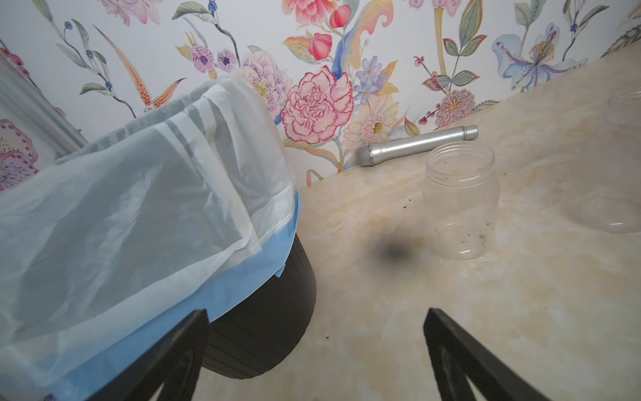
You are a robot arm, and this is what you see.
Taking depth into account, the spot at column 311, row 56 and the spot at column 281, row 118 are 12.2 cm apart.
Of the spot at column 474, row 291 and the spot at column 221, row 19, the camera is farther from the spot at column 221, row 19.
As the crow flies, the spot at column 476, row 131 to the spot at column 320, row 226 is 34.6 cm.
The spot at column 221, row 19 and the spot at column 62, row 125 are 34.8 cm apart.
The camera sees the spot at column 311, row 56 at a depth of 41.4 cm.
